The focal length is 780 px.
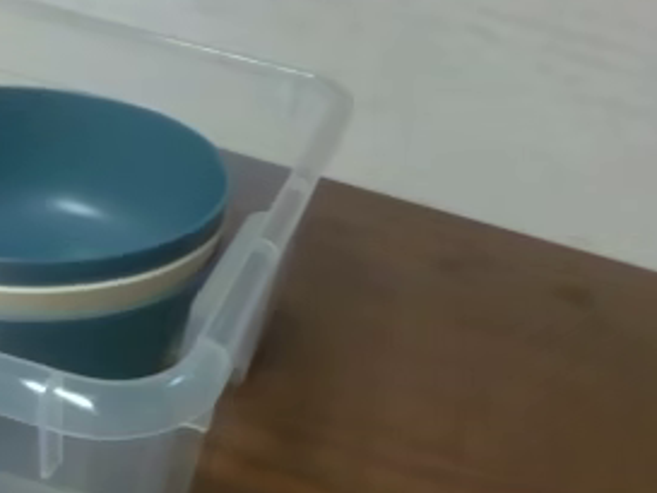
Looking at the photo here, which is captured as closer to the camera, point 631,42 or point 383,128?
point 631,42

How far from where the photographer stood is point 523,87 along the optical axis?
558mm

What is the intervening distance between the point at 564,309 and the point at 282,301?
19.6 cm

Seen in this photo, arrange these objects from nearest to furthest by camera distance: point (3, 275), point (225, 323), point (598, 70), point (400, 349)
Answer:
point (225, 323) → point (3, 275) → point (400, 349) → point (598, 70)

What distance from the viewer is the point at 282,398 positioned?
0.39 m

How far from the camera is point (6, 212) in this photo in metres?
0.38

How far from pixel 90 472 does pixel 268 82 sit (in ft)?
0.83

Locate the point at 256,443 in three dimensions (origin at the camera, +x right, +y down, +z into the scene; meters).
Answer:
(-0.033, 0.090, 0.355)

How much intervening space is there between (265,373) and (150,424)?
0.809 ft

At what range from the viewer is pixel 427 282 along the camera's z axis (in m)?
0.52

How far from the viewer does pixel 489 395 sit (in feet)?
1.39

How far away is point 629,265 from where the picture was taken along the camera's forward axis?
1.989 ft

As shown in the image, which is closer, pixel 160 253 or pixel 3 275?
pixel 3 275

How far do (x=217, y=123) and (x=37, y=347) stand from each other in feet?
0.55

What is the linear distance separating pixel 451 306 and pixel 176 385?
0.35 meters

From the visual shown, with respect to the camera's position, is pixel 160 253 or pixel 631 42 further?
pixel 631 42

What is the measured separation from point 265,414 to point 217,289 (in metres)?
0.19

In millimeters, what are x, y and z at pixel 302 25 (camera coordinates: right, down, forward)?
(-19, -159, 570)

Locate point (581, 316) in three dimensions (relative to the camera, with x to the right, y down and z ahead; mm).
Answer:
(171, 47, 521)

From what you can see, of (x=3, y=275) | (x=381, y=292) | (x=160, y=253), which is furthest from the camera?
(x=381, y=292)

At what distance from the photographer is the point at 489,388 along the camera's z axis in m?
0.43

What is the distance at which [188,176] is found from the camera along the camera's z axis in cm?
37.7

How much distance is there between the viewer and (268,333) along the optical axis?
1.426ft
